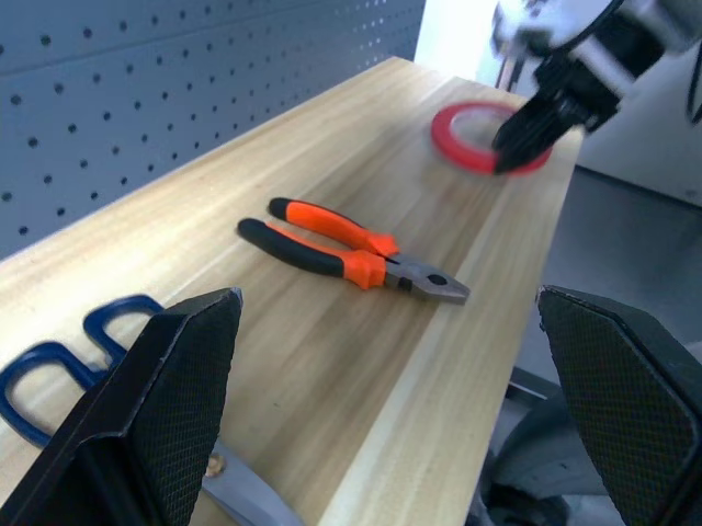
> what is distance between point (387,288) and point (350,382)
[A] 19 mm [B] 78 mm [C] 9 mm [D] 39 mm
B
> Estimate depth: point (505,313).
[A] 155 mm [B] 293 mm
B
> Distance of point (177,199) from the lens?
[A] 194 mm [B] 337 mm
B
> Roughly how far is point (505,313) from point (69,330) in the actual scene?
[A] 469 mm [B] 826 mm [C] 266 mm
C
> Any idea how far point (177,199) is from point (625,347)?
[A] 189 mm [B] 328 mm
B
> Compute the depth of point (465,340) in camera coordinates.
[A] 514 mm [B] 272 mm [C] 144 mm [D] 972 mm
B
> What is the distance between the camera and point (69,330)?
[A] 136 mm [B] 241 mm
B
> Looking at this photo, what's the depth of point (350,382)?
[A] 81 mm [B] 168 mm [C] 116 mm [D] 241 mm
D
